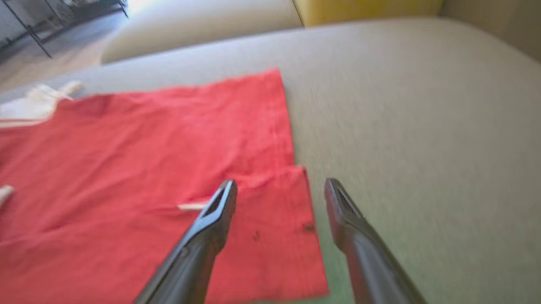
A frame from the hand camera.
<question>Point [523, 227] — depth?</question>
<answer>around 0.141 m</answer>
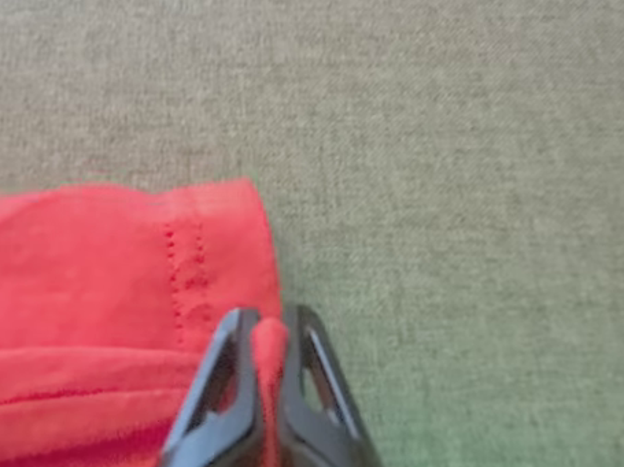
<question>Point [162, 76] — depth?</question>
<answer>around 0.158 m</answer>
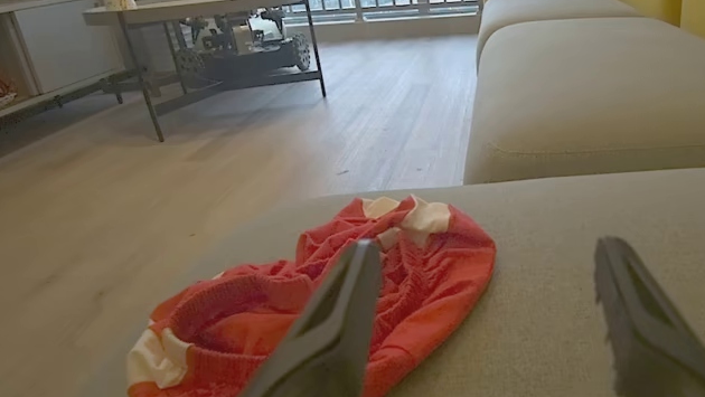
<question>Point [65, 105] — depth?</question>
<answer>around 3.036 m</answer>
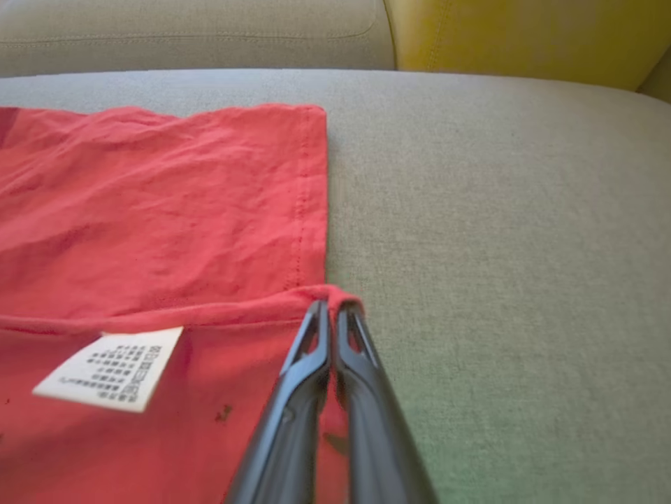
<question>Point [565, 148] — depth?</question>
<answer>around 0.239 m</answer>
